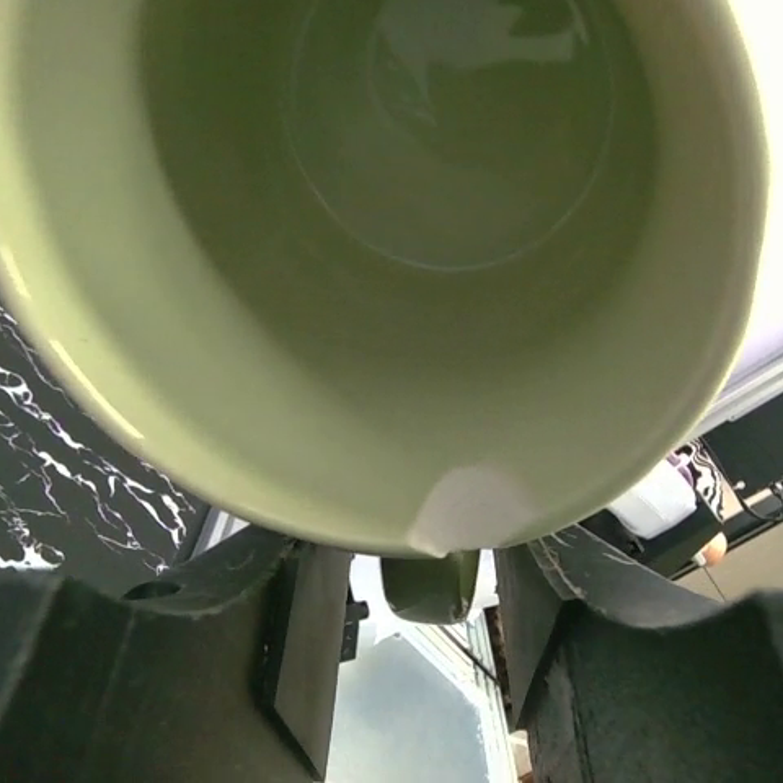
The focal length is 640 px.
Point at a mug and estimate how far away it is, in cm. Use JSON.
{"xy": [395, 269], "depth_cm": 14.0}
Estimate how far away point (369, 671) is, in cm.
72.4
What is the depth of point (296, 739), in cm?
8.2
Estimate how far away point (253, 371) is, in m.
0.106
